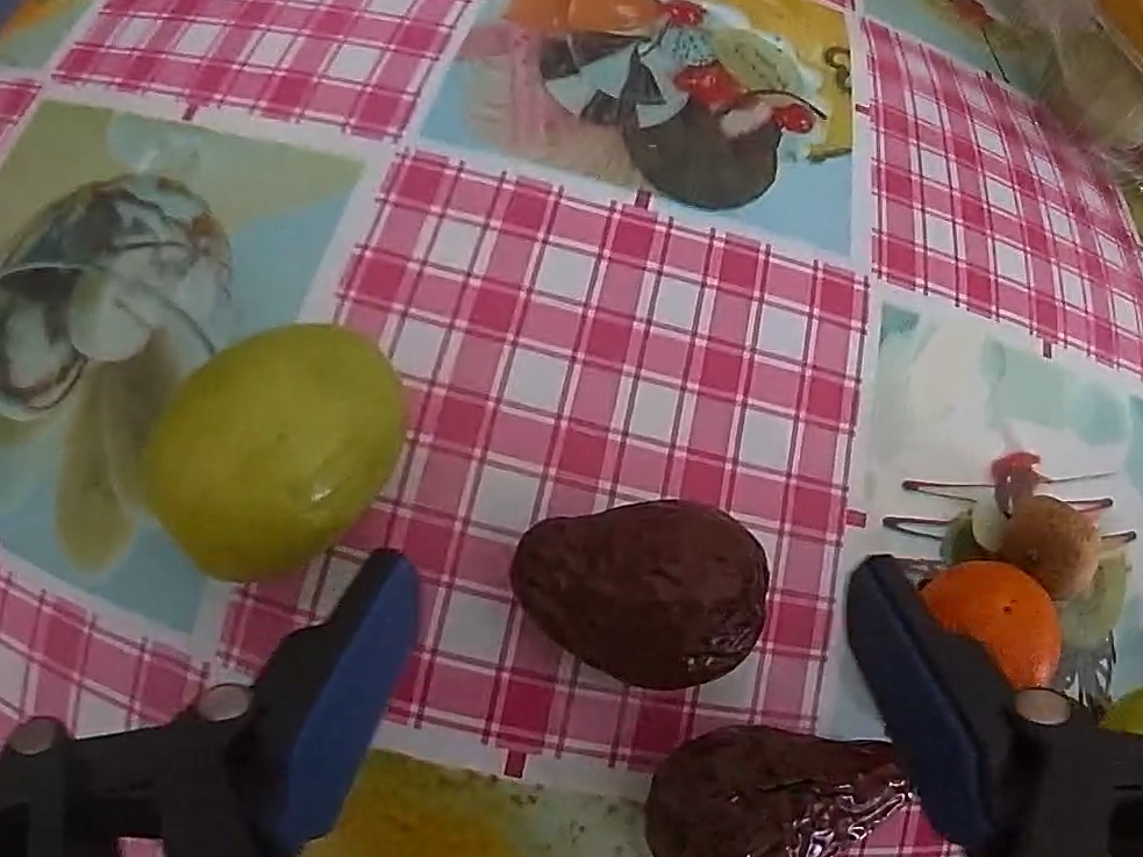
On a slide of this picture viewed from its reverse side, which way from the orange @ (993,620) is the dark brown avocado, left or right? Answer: right
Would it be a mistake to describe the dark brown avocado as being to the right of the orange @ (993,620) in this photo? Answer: yes
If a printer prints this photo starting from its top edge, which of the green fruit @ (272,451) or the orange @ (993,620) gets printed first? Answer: the green fruit
